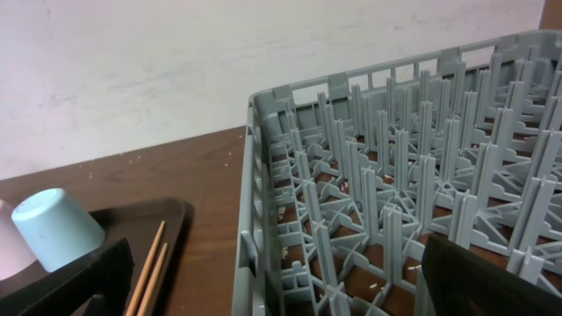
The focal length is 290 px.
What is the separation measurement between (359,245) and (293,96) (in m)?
0.281

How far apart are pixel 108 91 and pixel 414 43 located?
0.608 meters

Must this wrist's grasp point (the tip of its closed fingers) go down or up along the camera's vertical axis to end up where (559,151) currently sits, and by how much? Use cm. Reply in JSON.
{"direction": "up", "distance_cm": 4.1}

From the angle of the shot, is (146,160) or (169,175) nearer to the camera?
(169,175)

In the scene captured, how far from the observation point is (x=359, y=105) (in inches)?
17.60

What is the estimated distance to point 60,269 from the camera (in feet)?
0.226

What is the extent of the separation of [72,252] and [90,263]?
351 mm

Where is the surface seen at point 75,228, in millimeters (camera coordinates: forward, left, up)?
(346, 249, -88)

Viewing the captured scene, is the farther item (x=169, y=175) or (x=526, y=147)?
(x=169, y=175)

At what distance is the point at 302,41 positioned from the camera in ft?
1.758

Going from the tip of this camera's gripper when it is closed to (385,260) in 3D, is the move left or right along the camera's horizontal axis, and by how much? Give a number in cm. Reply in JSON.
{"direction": "right", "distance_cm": 8.9}

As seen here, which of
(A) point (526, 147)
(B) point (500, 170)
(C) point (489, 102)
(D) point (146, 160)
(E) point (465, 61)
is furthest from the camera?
(D) point (146, 160)

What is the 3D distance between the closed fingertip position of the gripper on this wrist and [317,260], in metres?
0.195

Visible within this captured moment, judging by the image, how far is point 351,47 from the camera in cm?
54.5

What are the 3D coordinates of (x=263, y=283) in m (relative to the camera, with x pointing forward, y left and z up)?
(0.064, 0.003, -0.029)

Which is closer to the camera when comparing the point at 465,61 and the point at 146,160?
the point at 465,61

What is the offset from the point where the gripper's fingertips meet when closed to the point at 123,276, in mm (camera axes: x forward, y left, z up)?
(-6, 49, -3)

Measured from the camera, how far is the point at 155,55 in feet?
1.763

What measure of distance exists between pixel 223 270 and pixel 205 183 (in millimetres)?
184

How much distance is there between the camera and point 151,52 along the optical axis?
533 millimetres

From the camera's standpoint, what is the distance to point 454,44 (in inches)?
21.61

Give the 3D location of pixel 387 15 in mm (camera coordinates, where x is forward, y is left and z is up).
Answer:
(521, -201, 261)

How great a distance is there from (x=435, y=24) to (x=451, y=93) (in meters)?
0.167

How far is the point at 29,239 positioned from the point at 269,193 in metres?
0.279

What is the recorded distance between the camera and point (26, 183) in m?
0.604

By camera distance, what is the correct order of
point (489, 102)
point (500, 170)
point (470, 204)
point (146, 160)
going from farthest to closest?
point (146, 160) > point (489, 102) > point (500, 170) > point (470, 204)

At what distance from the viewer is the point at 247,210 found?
0.218 meters
